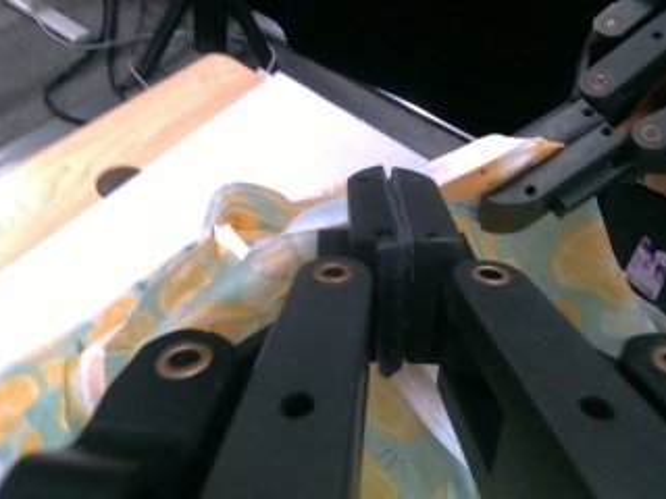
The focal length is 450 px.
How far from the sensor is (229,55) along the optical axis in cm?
160.9

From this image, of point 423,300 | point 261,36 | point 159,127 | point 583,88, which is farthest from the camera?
point 261,36

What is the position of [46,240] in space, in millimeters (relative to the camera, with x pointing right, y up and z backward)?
(-242, 8, -394)

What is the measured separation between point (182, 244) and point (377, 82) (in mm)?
1174

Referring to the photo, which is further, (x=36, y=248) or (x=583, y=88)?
(x=36, y=248)

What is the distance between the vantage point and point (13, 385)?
314 mm

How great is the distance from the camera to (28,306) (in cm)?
35.3

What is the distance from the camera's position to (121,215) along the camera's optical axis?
0.42m

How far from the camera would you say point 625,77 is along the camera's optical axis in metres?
0.14

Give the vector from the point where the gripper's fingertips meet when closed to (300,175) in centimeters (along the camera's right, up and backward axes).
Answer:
(-4.5, 7.6, -38.6)

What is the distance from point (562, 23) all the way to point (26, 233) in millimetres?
1135

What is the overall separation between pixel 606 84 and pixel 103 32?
1714 millimetres

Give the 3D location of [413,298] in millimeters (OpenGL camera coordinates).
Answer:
(15, -9, -82)

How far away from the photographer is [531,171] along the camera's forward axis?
14.3 centimetres

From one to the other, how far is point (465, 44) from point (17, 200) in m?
1.11

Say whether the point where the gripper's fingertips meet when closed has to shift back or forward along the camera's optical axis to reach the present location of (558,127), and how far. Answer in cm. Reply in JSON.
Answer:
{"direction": "forward", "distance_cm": 3.5}

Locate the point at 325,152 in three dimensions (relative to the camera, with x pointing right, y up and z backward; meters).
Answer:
(-0.008, 0.111, -0.521)

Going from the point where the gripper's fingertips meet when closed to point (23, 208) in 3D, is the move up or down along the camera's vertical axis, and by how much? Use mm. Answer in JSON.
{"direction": "up", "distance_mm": 32}

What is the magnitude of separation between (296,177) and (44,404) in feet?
0.98

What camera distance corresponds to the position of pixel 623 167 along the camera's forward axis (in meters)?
0.14

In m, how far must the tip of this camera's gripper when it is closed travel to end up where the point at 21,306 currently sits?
0.35

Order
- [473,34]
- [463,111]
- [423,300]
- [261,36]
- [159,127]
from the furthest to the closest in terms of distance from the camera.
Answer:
1. [261,36]
2. [463,111]
3. [473,34]
4. [159,127]
5. [423,300]

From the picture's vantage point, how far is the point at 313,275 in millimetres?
80

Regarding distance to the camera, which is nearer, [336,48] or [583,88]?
[583,88]

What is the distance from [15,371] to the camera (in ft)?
1.05

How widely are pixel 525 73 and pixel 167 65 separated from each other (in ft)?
3.61

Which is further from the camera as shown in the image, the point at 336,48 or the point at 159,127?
the point at 336,48
